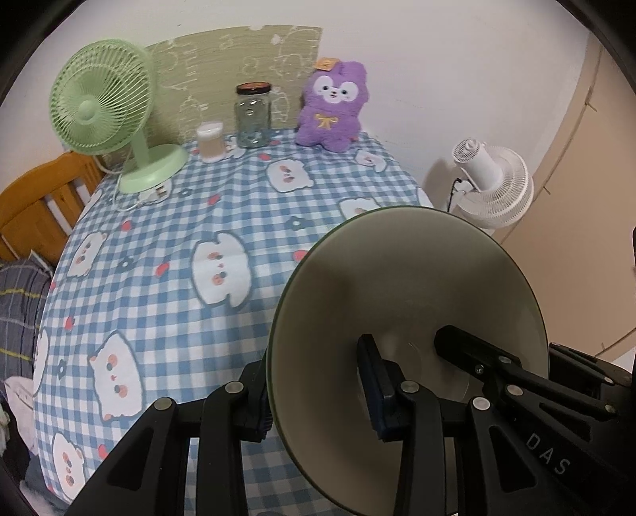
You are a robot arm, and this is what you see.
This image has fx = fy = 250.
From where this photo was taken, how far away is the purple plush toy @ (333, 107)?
40.4 centimetres
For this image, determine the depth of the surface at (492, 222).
56.7 centimetres
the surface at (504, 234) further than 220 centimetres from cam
No
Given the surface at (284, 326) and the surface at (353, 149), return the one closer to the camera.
The surface at (284, 326)
